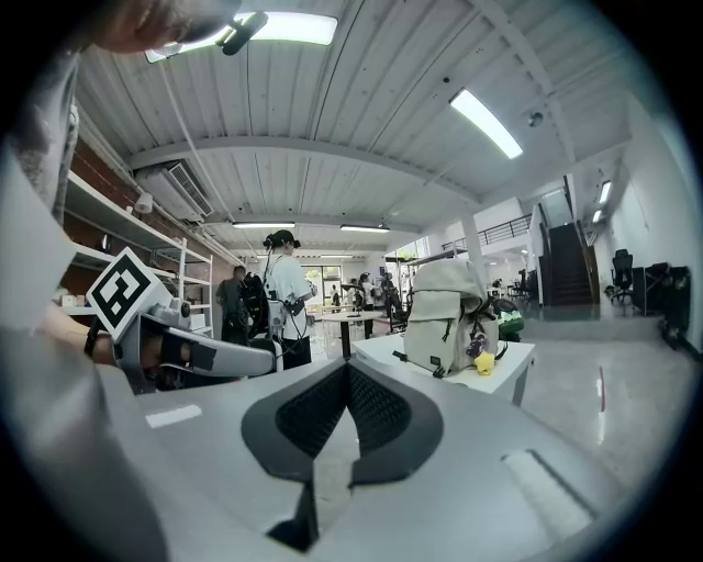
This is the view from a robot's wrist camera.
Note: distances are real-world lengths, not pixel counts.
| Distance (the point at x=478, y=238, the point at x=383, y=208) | 2.14 m |
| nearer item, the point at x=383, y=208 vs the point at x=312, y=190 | The point at x=312, y=190 |
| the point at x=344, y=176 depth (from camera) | 2.32 m |
